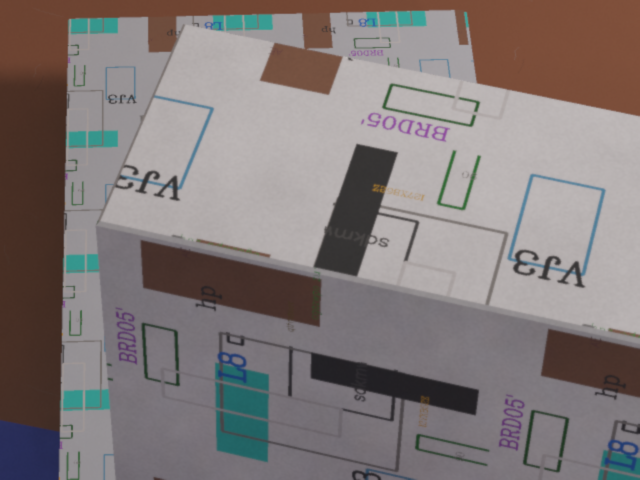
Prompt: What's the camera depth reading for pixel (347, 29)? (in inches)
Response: 30.8 inches

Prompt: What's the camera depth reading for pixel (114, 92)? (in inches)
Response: 30.0 inches

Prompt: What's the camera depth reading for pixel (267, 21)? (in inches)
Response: 30.9 inches

